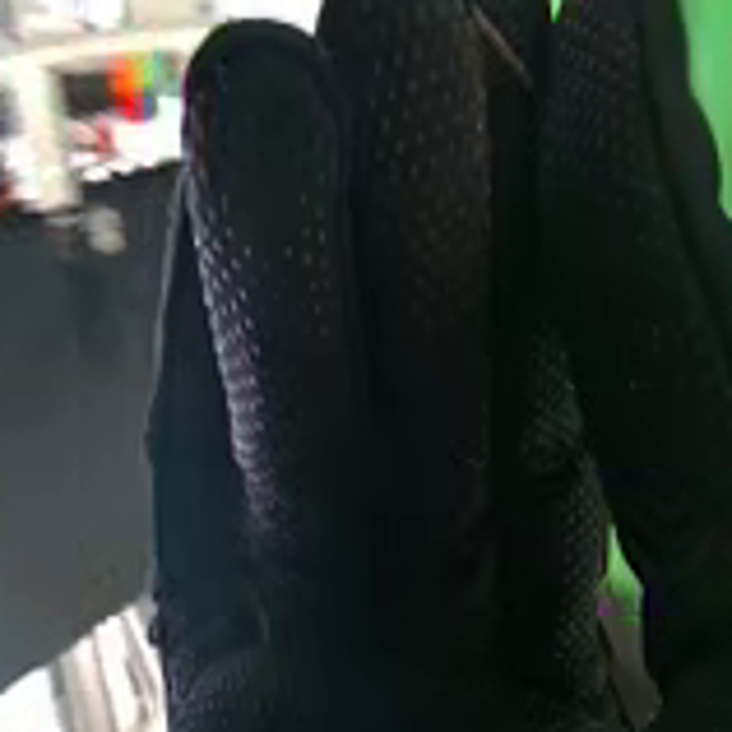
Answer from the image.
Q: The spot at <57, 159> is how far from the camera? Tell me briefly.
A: 24.6 inches, roughly.
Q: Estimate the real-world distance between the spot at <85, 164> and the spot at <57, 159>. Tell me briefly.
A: Best guess: 2.0 inches.
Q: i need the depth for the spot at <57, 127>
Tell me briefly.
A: Close to 24.4 inches.
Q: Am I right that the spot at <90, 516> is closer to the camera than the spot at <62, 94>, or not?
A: No
